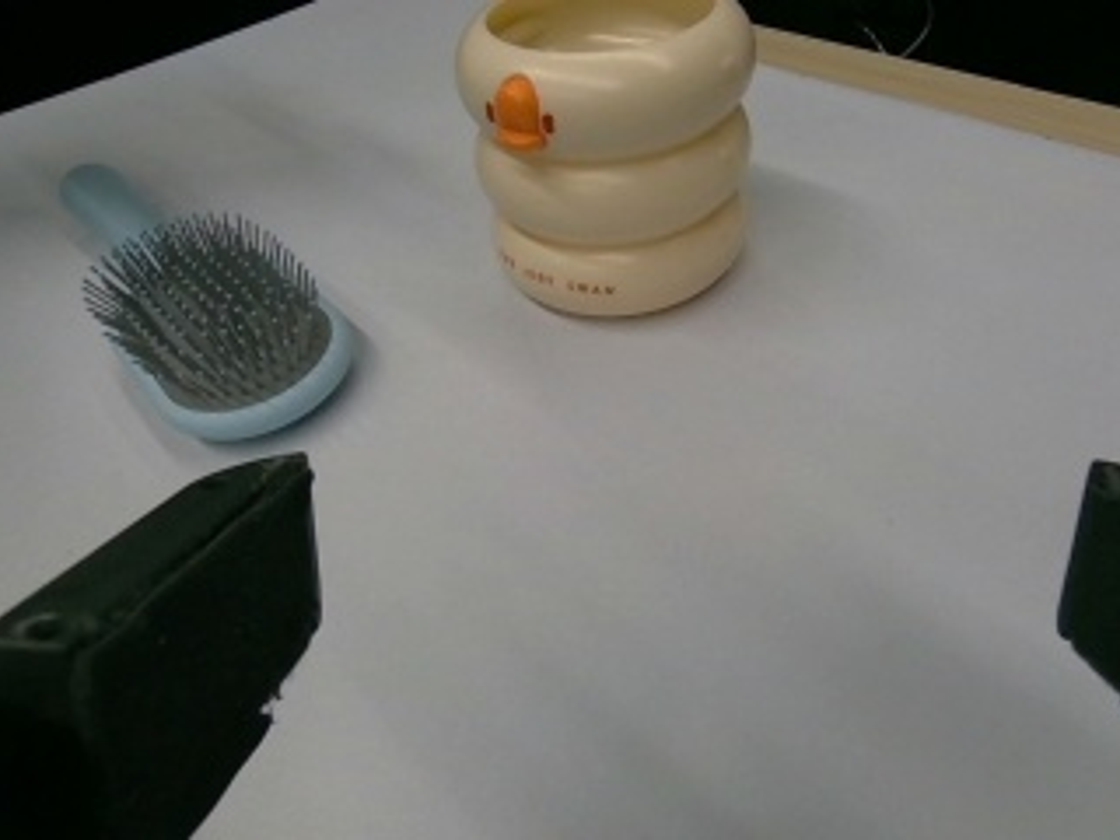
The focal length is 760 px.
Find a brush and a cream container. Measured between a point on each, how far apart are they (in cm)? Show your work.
Brush: at (229, 334), depth: about 26.3 cm
Cream container: at (603, 82), depth: about 23.0 cm
Difference in the image plane: about 14.9 cm
Depth difference = 26.3 - 23.0 = 3.3 cm
Straight-line distance = sqrt(difference in the image plane^2 + depth difference^2) = sqrt(14.9^2 + 3.3^2) = 15.3 cm
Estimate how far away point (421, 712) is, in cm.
19.6
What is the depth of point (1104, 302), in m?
0.28
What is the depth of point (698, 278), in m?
0.28
